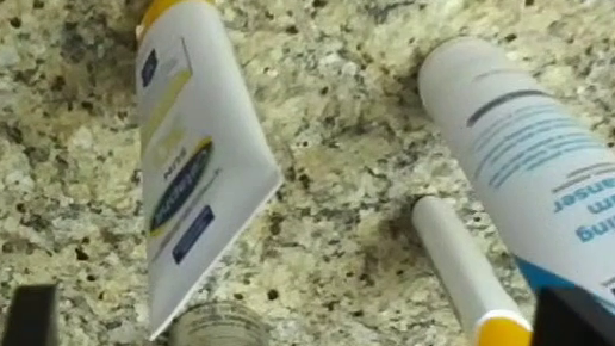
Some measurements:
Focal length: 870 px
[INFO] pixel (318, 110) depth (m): 0.388
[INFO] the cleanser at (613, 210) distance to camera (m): 0.277
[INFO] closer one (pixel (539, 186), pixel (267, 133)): pixel (539, 186)
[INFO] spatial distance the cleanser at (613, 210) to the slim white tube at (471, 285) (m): 0.097
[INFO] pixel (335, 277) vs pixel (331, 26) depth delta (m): 0.073
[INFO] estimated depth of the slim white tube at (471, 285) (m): 0.365
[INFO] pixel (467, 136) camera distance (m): 0.335
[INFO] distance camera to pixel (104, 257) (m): 0.404
